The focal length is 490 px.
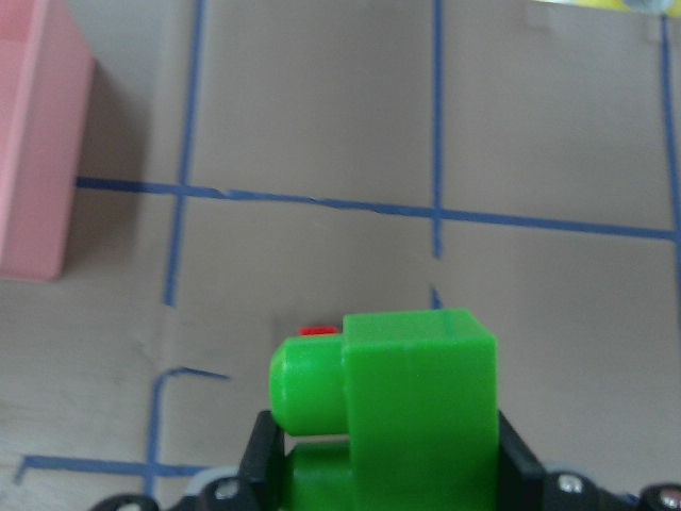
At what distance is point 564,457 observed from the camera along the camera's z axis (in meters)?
0.433

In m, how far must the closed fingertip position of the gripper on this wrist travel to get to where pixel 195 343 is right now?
0.303

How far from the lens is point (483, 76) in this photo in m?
0.488

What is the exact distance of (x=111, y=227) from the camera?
0.439 meters

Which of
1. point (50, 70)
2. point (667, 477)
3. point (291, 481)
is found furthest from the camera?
point (667, 477)

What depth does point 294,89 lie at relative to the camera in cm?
47.2

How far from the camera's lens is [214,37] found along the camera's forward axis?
47.5cm

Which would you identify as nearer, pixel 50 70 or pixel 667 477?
pixel 50 70

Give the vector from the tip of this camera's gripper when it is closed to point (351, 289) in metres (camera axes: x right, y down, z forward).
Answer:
(-0.004, -0.028, 0.285)

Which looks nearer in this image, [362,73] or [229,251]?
[229,251]

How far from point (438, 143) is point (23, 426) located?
1.443ft

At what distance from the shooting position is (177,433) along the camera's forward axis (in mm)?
415

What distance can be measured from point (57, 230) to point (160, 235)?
0.081 m

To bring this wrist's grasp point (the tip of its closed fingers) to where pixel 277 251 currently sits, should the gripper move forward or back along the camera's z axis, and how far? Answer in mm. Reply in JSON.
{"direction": "forward", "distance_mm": 286}

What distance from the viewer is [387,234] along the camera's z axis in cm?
45.5

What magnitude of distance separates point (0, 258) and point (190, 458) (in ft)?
0.699

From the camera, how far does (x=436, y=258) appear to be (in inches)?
17.90

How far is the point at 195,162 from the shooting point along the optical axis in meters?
0.454

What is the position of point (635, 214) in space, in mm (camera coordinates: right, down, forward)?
(282, -40, 475)

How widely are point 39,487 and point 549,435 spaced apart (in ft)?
1.417

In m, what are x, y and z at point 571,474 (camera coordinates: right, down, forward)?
(0.051, 0.049, 0.110)

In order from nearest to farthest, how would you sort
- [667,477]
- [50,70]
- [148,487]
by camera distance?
[50,70] → [148,487] → [667,477]

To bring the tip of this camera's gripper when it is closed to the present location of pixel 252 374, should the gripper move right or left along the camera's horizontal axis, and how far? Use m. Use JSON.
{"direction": "left", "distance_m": 0.089}

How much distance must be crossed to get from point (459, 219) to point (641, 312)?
19.0 cm

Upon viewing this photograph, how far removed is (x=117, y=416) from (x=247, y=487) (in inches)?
14.03

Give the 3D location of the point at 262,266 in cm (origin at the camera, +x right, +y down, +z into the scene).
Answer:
(-7.2, 1.0, 44.3)

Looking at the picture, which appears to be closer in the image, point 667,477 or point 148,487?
point 148,487
